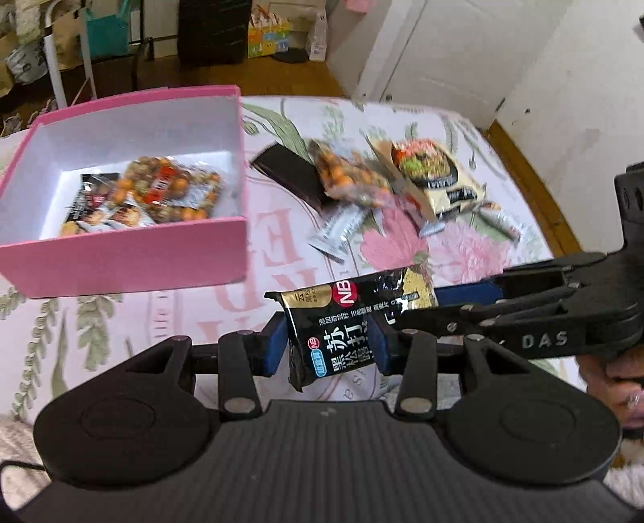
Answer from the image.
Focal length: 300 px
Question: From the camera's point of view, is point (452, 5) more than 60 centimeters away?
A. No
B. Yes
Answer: B.

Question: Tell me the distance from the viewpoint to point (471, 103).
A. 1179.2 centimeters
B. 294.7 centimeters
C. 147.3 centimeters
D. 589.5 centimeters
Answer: C.

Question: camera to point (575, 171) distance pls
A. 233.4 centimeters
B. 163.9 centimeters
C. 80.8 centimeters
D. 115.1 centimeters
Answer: D.

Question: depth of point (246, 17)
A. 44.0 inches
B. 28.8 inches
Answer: A.

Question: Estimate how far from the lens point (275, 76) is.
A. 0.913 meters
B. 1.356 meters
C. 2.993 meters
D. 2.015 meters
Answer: B.

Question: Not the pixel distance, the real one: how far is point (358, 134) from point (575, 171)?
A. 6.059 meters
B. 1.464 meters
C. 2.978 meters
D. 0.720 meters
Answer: B.

